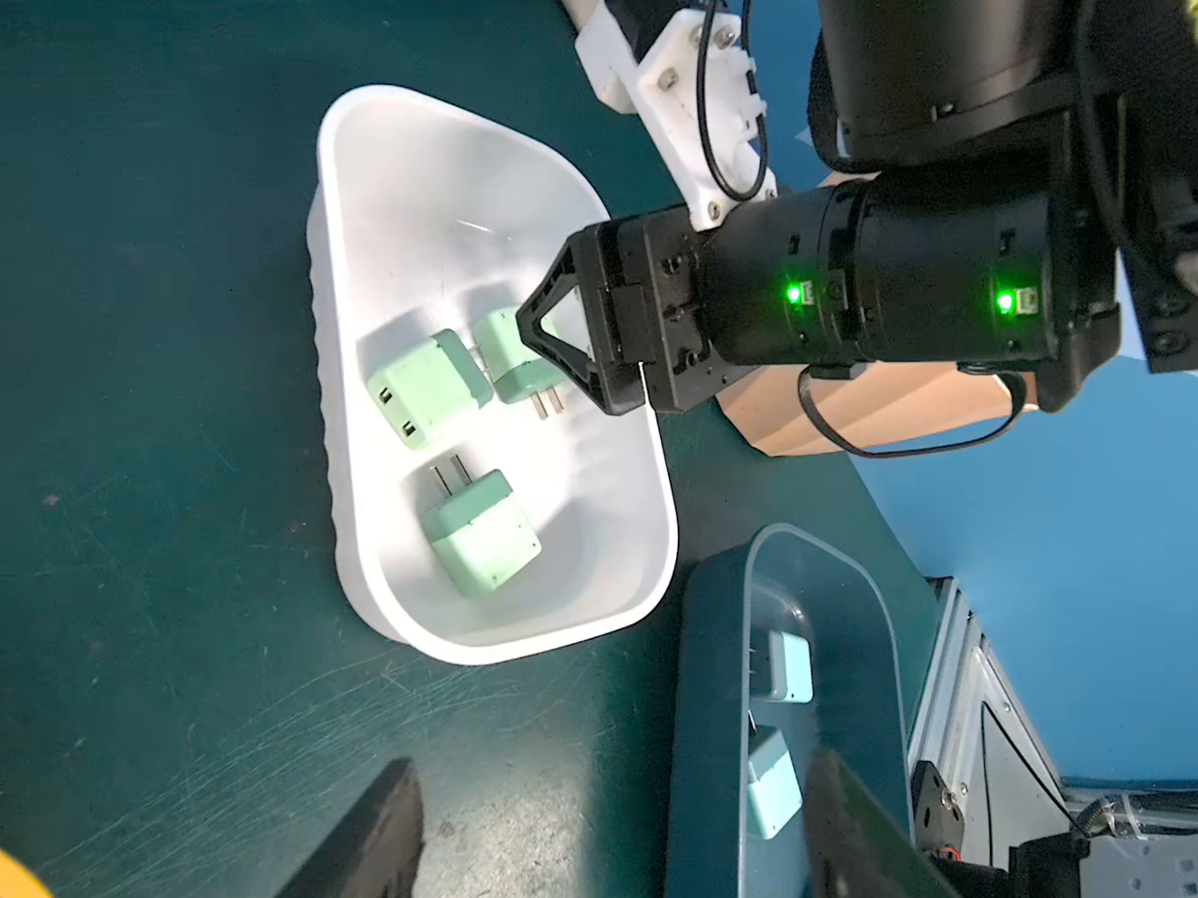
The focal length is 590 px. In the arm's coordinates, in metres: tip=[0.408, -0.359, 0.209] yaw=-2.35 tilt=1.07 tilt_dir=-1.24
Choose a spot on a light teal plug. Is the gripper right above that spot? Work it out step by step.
Light teal plug: pixel (426, 388)
Where the gripper would land: (304, 725)
Offset right in the image ≈ 0.020 m
Offset up in the image ≈ 0.132 m
Image right, in the arm's axes = (cos(yaw), sin(yaw)) = (cos(-2.35), sin(-2.35)) = (-0.703, -0.711)
Image up, in the arm's axes = (-sin(yaw), cos(yaw)) = (0.711, -0.703)
Move = offset right × image right + offset up × image up = 0.020 × (-0.703, -0.711) + 0.132 × (0.711, -0.703) = (0.080, -0.107) m
Target = tip + move = (0.408, -0.359) + (0.080, -0.107) = (0.488, -0.466) m
Length of the move = √(0.080² + (-0.107)²) = 0.134 m
Lined up (within 0.02 m)? 0.134 ≥ 0.02, so no
